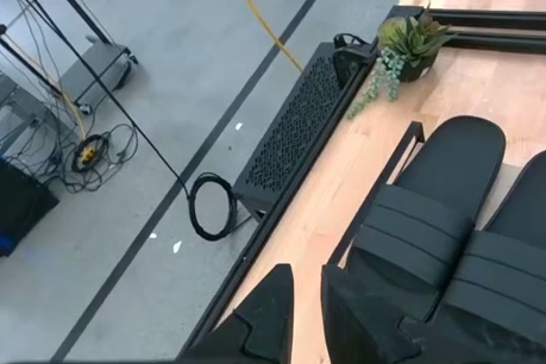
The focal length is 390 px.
Question for the scene: gripper goes 0.1 m ahead in its facing direction — is the black slide at (418, 226) still beyond it?
Yes.
Exercise: find the lateral displacement from the fingertips to the black slide at (418, 226). I need it in m.
Right by 0.11 m.
